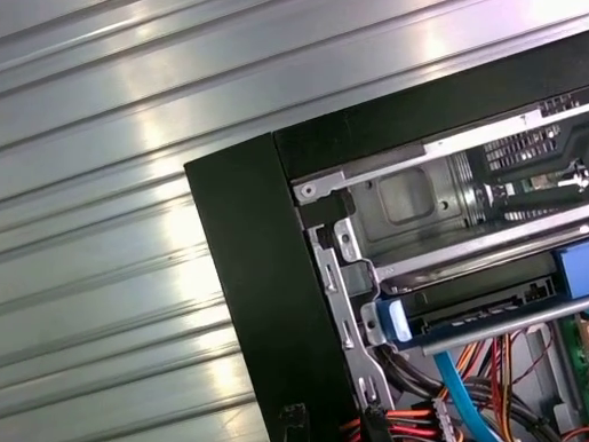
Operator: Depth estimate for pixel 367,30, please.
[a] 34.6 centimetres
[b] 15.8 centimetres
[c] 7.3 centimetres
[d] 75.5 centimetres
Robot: a
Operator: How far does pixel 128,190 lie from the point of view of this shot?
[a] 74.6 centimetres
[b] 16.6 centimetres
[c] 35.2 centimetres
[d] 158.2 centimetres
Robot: c
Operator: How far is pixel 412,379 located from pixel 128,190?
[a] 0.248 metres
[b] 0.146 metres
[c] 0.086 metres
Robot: a
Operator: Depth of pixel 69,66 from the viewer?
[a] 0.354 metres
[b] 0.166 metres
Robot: a
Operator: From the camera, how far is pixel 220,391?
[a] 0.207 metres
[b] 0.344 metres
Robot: b
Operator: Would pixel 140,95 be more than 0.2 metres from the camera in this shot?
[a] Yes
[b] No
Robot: a
